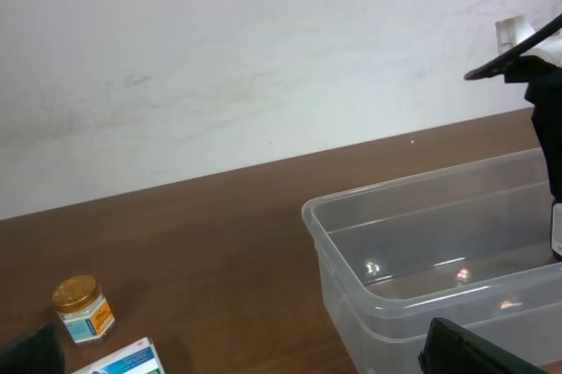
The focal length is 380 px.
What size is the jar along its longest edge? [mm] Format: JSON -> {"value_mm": 58}
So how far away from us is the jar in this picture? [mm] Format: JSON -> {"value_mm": 313}
